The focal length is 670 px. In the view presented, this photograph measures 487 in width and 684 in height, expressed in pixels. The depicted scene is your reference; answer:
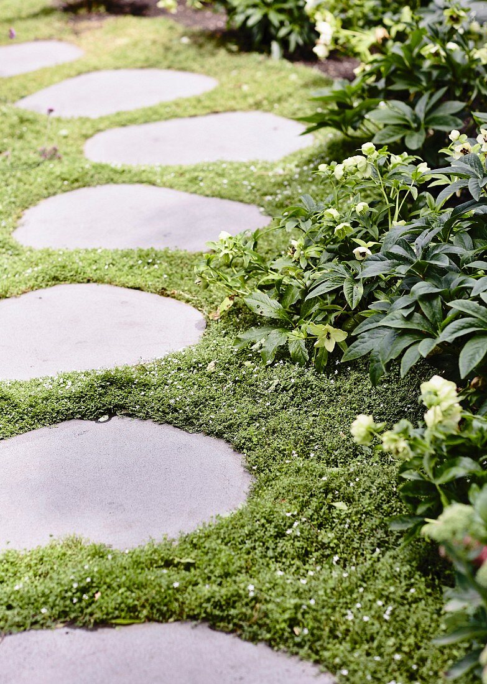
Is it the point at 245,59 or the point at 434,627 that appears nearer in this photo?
the point at 434,627

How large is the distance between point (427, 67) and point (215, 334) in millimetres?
2077

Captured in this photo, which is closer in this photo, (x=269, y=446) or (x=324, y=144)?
(x=269, y=446)

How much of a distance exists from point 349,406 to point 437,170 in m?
0.85

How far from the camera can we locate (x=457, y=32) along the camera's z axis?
360 cm

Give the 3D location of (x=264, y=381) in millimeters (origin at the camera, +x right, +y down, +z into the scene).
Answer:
(75, 141, 2385)

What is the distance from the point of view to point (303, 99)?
4.64 meters

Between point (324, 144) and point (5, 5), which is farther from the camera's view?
point (5, 5)

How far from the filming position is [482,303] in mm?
2184

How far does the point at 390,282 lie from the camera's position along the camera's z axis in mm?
2391

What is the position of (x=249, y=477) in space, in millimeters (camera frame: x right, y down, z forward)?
(19, 417, 2049)

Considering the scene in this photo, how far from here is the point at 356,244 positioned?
2.50m

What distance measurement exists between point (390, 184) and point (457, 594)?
1567 millimetres

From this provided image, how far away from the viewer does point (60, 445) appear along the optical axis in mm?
2143

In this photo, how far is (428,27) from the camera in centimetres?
369

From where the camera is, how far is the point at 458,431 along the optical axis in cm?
177

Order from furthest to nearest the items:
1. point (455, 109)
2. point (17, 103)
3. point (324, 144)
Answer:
point (17, 103) > point (324, 144) > point (455, 109)

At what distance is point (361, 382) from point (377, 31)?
281 centimetres

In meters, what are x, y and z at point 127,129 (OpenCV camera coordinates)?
(-0.77, -1.41, 4.43)

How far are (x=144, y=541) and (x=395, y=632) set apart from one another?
70 cm

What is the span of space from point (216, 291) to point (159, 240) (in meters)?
0.55

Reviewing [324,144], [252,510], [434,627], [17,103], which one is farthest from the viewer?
[17,103]

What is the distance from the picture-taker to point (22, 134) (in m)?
4.27
